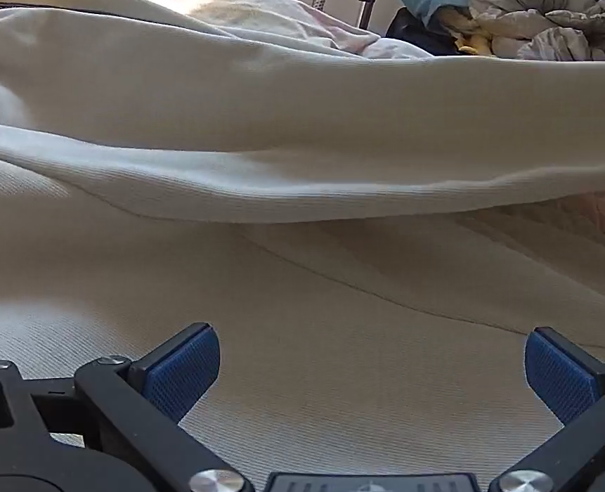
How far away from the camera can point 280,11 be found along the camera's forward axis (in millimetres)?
463

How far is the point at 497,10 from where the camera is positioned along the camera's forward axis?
3.860ft

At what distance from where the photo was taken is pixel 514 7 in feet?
3.836

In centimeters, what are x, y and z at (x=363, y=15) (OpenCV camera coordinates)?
(14.9, -59.8, 127.0)

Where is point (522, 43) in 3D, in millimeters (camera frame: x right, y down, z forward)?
(523, -488, 1123)

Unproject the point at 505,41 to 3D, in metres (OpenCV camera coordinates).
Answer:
(0.491, -0.502, 1.154)

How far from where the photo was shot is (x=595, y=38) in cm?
108.3

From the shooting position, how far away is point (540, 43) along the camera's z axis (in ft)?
3.545

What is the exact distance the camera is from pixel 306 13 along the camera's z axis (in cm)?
48.3

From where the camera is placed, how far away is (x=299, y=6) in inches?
19.08

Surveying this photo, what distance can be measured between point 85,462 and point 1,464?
13 millimetres

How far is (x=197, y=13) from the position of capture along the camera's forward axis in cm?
44.6

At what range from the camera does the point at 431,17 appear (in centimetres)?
127.2
